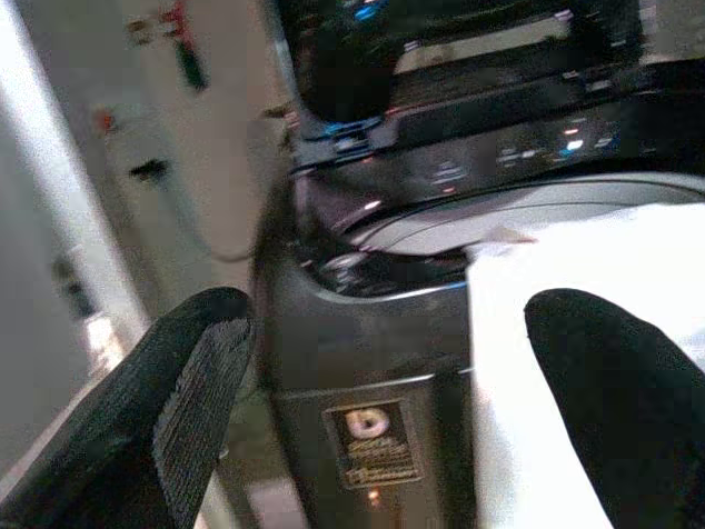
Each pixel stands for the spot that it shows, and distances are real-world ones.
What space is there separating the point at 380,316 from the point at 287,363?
0.064 meters

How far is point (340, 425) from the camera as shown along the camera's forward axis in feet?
0.889

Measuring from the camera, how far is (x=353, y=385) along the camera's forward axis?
0.858ft

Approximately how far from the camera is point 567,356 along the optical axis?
0.087 meters

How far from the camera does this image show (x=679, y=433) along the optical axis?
60 mm

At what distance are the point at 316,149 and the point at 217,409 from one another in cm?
46.4

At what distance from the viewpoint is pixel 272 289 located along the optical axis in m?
0.272

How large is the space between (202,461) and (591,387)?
0.221ft

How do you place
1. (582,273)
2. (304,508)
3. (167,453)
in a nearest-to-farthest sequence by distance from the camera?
(167,453), (582,273), (304,508)

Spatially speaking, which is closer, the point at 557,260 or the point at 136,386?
the point at 136,386

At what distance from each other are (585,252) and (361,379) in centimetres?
14.0

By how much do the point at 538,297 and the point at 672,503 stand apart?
0.152 ft

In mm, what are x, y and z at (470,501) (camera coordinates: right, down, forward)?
(75, 150, 284)

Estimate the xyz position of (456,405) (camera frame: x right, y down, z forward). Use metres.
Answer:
(0.060, 0.081, 0.259)

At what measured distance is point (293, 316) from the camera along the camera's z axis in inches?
10.36

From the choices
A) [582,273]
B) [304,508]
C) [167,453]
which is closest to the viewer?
[167,453]

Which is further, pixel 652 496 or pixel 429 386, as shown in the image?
pixel 429 386

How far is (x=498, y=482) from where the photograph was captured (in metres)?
0.273

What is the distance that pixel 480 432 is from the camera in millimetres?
263

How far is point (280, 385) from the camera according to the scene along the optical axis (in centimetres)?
27.1

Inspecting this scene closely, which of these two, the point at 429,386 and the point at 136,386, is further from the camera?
the point at 429,386

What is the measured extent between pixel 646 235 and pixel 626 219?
0.055 feet

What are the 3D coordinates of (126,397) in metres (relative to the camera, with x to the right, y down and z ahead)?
(-0.031, 0.018, 0.062)
